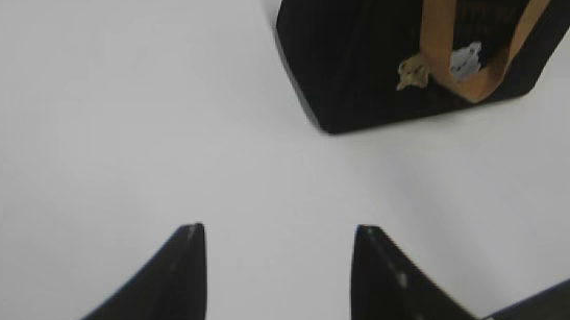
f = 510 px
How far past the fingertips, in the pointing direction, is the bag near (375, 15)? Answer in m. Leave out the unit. 0.194
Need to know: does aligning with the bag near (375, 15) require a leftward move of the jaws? no
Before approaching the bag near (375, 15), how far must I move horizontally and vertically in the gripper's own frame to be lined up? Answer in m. right 0.055 / up 0.030
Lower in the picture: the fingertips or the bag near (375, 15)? the fingertips
